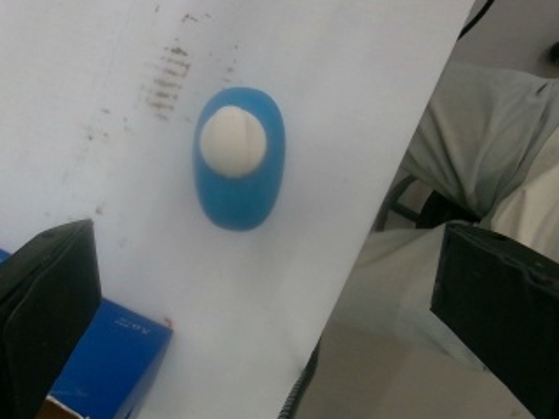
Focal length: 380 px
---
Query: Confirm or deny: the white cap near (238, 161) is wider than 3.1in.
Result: No
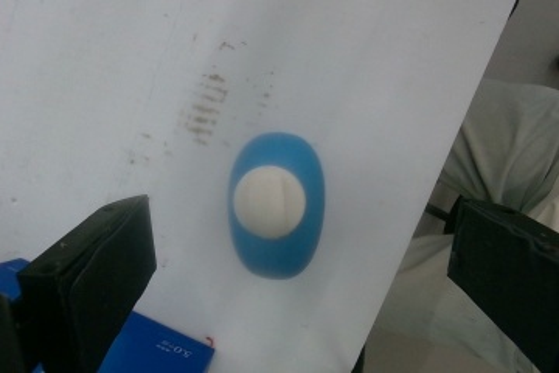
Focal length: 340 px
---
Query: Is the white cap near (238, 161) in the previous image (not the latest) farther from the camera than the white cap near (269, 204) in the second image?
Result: Yes
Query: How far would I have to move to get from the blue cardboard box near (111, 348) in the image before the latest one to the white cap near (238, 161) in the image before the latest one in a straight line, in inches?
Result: 9.0
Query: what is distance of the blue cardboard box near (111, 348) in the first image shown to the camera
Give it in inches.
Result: 12.9
